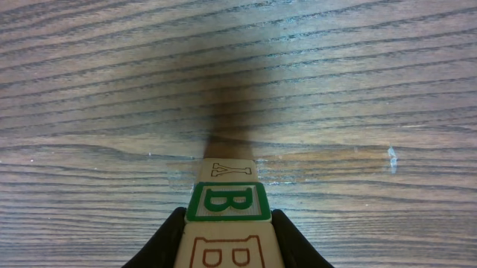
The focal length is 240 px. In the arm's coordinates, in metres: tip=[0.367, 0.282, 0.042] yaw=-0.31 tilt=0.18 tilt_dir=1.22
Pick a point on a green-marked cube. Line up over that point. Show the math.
Green-marked cube: at (224, 201)
Going straight down, the gripper lands at: (236, 172)
Gap right in the image ≈ -0.004 m
Gap up in the image ≈ 0.010 m, after correcting for the viewing angle (in raw pixels, the point is below the landing spot)
Image right, in the arm's axes = (cos(yaw), sin(yaw)) = (cos(-0.31), sin(-0.31)) = (0.952, -0.305)
Image up, in the arm's axes = (-sin(yaw), cos(yaw)) = (0.305, 0.952)
Move = gap right × image right + gap up × image up = -0.004 × (0.952, -0.305) + 0.010 × (0.305, 0.952) = (-0.001, 0.011) m
Target = tip + move = (0.367, 0.282) + (-0.001, 0.011) = (0.366, 0.293) m
Length of the move = √((-0.001)² + 0.011²) = 0.011 m
Already lined up (within 0.02 m)? 0.011 < 0.02, so yes
